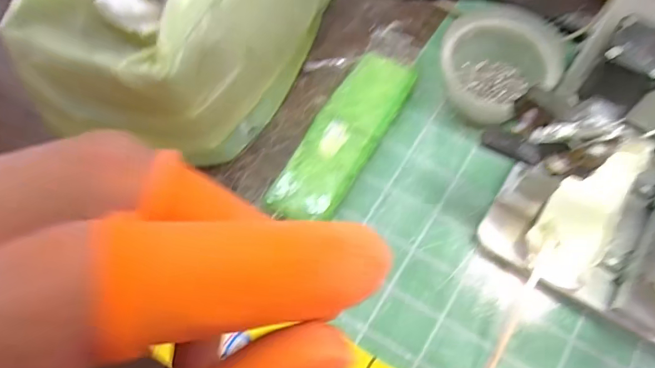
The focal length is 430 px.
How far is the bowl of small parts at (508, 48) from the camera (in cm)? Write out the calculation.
Edges: (439, 64), (565, 64)
True size ≈ 11.3 cm
Apparent size = 565 - 439 = 126 px
Depth = focal length × true size / apparent size = 430 × 11.3 / 126 = 38.6 cm
